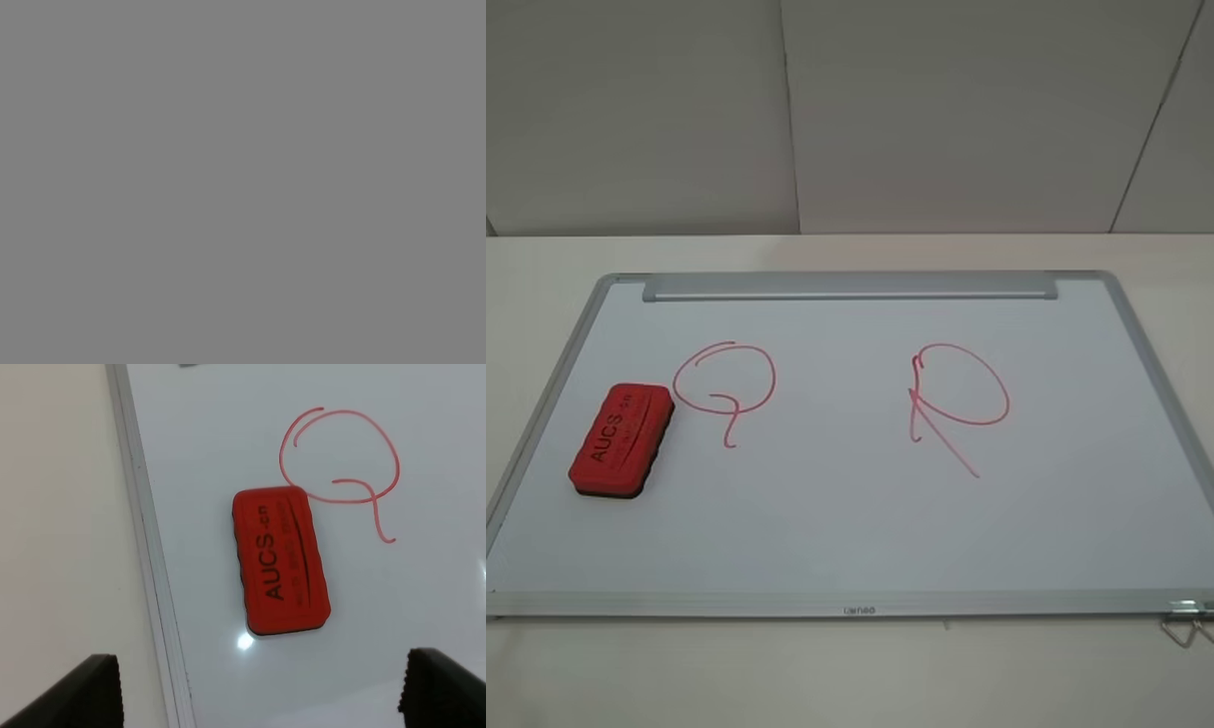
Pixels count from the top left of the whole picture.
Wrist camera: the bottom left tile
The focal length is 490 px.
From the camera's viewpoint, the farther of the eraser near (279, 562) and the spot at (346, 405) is the spot at (346, 405).
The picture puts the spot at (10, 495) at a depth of 38 cm.
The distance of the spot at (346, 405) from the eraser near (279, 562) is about 17 cm.
